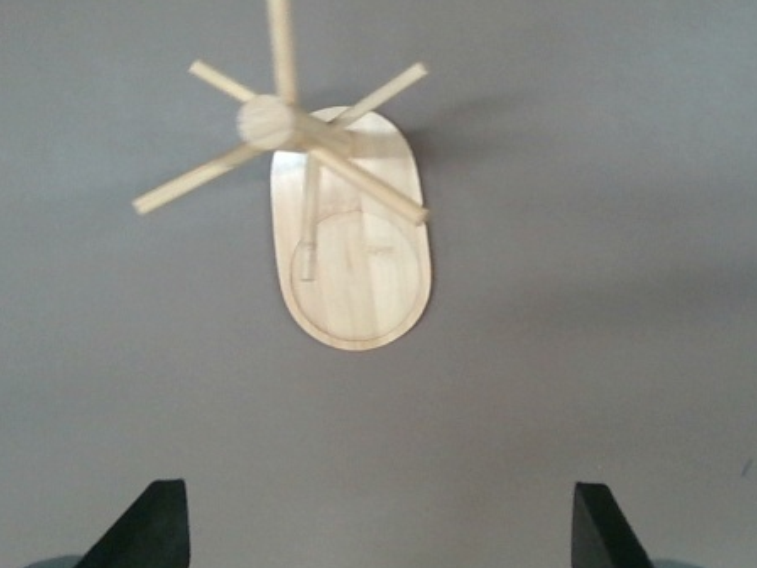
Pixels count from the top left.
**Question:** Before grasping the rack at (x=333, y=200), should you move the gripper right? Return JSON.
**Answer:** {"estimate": false}

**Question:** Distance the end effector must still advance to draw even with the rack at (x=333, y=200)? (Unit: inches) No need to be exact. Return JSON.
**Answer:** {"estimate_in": 17}

